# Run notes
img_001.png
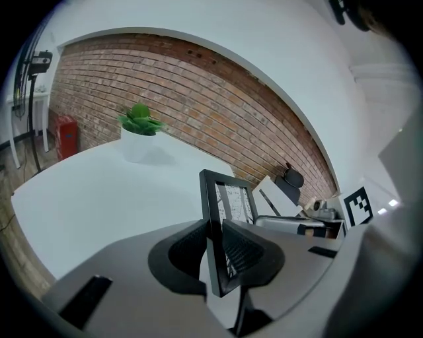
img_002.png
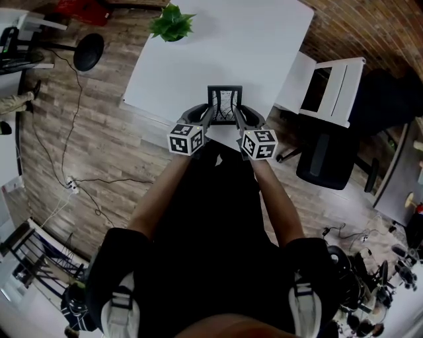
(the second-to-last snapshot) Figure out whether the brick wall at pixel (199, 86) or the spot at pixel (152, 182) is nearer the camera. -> the spot at pixel (152, 182)
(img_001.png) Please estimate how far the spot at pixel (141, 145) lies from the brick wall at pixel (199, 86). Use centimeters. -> 61 centimetres
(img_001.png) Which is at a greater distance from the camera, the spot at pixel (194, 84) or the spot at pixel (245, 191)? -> the spot at pixel (194, 84)
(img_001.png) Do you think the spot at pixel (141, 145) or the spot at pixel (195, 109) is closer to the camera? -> the spot at pixel (141, 145)
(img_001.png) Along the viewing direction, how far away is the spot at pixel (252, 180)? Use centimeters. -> 92 centimetres
